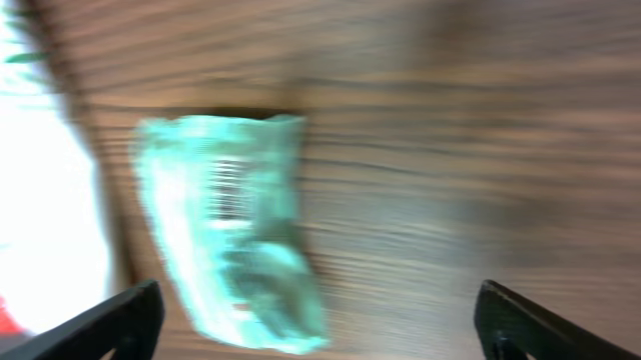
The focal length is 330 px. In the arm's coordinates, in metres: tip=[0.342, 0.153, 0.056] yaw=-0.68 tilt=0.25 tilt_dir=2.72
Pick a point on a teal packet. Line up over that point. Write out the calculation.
Teal packet: at (214, 161)
Where the gripper would land: (351, 192)
Gap right in the picture ~ -0.049 m
Gap up in the picture ~ 0.022 m
Picture right, in the arm's axes = (cos(yaw), sin(yaw)) = (cos(-0.68), sin(-0.68)) = (0.778, -0.629)
Picture up, in the arm's axes = (-sin(yaw), cos(yaw)) = (0.629, 0.778)
Move = gap right * picture right + gap up * picture up = -0.049 * (0.778, -0.629) + 0.022 * (0.629, 0.778) = (-0.024, 0.048) m
Target = tip + move = (0.342, 0.153) + (-0.024, 0.048) = (0.318, 0.201) m
Distance to move = sqrt((-0.024)**2 + 0.048**2) = 0.054 m
Lined up already (within 0.02 m)? 0.054 >= 0.02, so no
